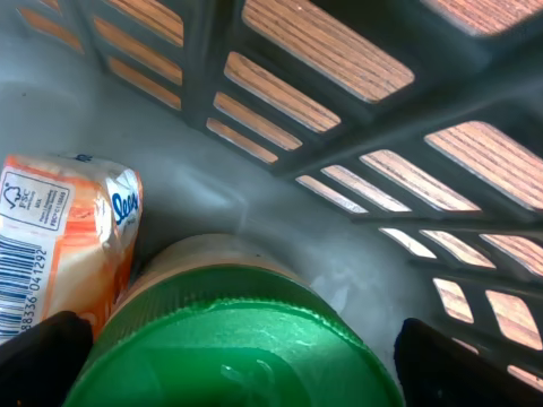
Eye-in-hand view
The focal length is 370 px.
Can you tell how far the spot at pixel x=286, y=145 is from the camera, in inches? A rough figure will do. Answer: It's about 4in away.
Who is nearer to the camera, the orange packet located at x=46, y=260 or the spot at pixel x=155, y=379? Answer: The spot at pixel x=155, y=379 is in front.
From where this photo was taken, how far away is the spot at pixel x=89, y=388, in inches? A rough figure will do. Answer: Around 2in.
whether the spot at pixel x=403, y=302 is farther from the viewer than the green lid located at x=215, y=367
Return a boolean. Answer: True
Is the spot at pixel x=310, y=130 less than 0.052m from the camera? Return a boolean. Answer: False
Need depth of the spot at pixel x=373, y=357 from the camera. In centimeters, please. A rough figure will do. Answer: Roughly 7cm from the viewpoint.
